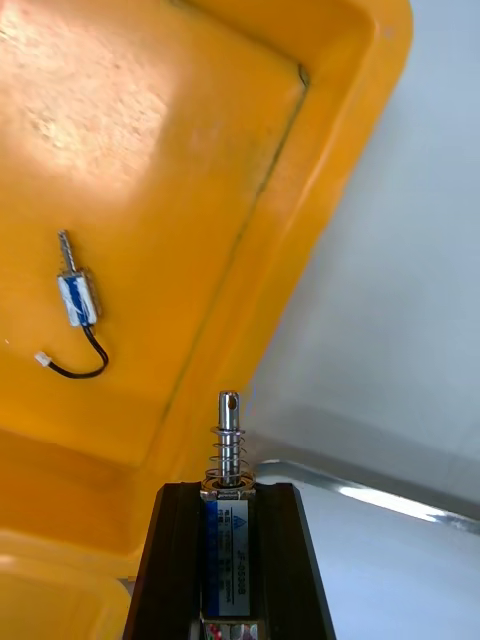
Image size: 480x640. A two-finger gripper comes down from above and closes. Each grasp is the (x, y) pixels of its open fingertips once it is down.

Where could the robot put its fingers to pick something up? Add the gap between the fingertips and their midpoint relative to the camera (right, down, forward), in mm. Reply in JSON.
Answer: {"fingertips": [[53, 310], [117, 297]], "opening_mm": 38, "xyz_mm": [-85, -4, 231]}

